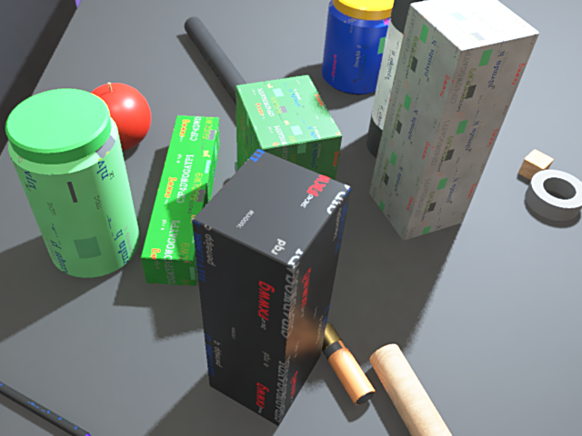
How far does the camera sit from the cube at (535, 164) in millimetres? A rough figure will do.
619 mm

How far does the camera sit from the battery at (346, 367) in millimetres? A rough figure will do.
454 mm

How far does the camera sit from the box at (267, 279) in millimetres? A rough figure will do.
312 mm

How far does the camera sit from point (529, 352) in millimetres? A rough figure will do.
492 mm

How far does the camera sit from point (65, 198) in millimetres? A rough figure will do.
436 mm

